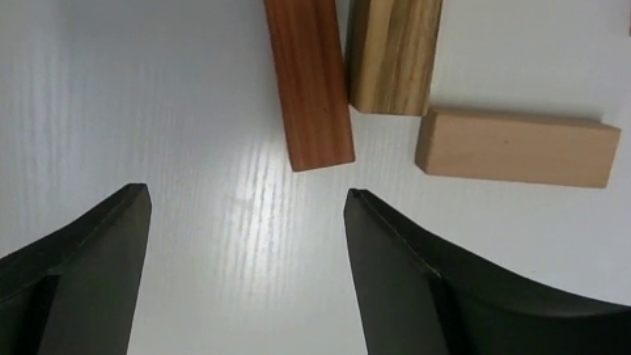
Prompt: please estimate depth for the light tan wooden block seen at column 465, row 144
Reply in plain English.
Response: Along the camera's viewing axis, the light tan wooden block seen at column 465, row 144 is 23.4 centimetres out.

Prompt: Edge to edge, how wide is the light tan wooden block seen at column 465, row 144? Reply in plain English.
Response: The light tan wooden block seen at column 465, row 144 has a width of 3.2 centimetres.

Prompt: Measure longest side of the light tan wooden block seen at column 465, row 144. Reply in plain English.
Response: The overall length of the light tan wooden block seen at column 465, row 144 works out to 9.1 centimetres.

